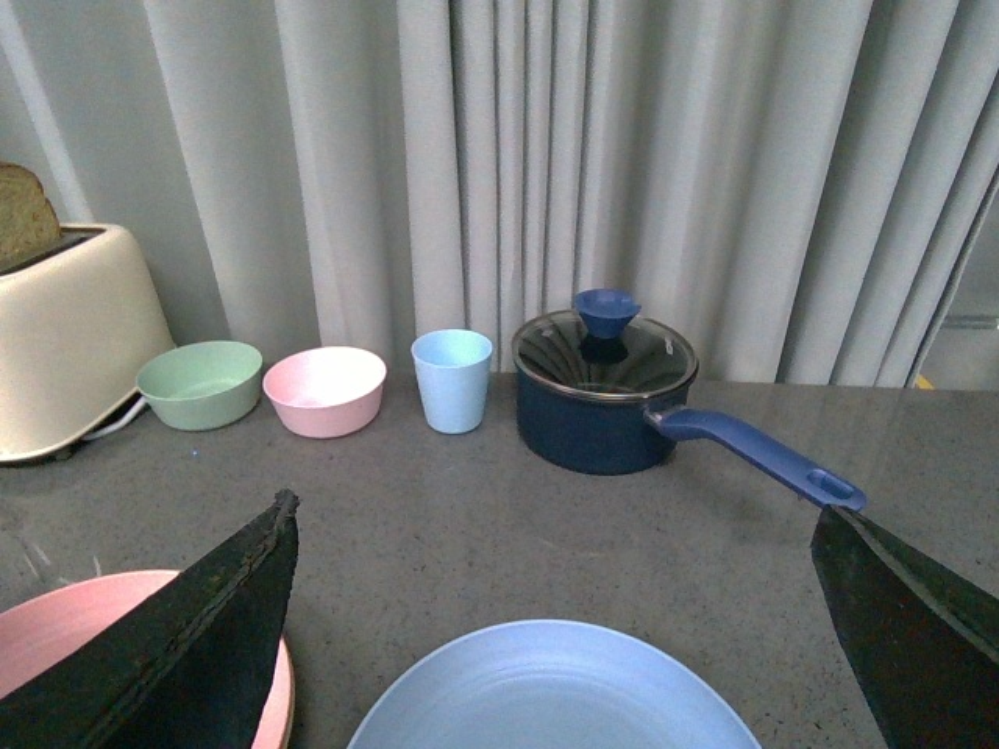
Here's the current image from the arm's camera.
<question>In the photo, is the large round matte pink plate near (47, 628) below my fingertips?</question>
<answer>yes</answer>
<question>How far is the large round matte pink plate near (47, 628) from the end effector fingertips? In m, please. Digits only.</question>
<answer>0.415</answer>
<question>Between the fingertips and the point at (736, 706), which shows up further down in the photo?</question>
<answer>the point at (736, 706)</answer>
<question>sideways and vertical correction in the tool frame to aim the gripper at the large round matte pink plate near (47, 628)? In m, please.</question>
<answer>left 0.285 and down 0.248</answer>
